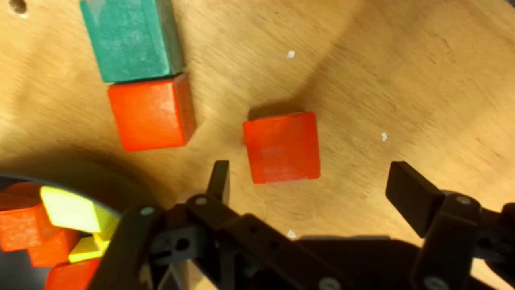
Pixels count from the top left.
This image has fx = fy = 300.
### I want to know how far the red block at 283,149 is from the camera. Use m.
The red block at 283,149 sits about 0.166m away.

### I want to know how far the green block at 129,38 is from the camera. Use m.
The green block at 129,38 sits about 0.146m away.

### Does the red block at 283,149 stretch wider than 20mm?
yes

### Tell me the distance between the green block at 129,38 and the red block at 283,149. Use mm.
Somewhere around 98mm.

